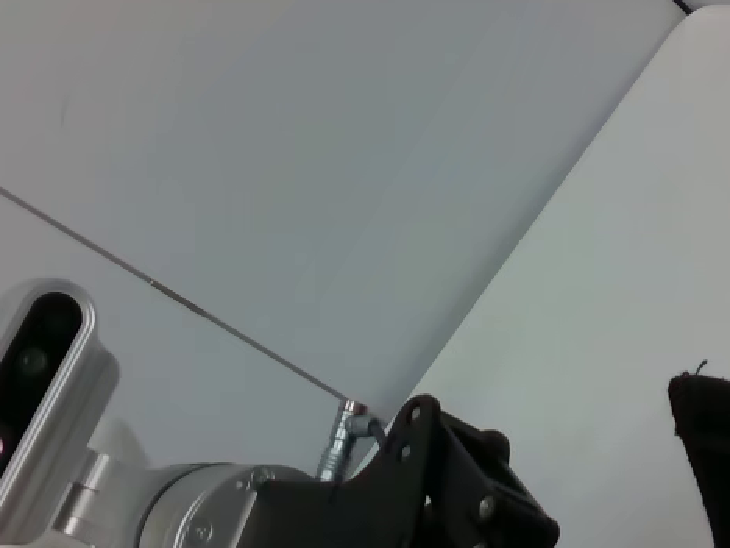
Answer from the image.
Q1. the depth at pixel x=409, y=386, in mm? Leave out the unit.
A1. 779

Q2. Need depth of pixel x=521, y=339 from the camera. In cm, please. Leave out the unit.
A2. 65.9

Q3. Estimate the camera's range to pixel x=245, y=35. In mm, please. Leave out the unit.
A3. 678

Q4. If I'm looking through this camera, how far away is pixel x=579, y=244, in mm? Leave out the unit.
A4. 674

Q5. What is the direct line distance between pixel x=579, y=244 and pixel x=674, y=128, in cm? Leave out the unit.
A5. 10.5

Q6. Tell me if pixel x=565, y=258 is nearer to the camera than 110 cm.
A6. yes

